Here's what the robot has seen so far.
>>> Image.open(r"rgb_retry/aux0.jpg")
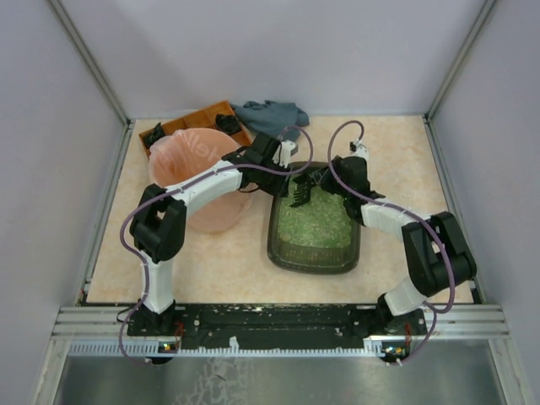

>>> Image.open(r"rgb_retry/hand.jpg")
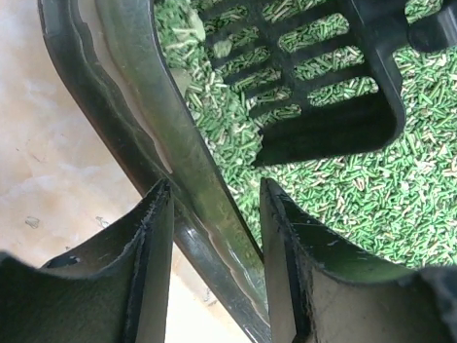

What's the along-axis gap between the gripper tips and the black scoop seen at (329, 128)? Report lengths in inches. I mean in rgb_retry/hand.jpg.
1.5 inches
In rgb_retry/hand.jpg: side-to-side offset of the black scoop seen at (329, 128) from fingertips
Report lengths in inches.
2.0 inches to the right
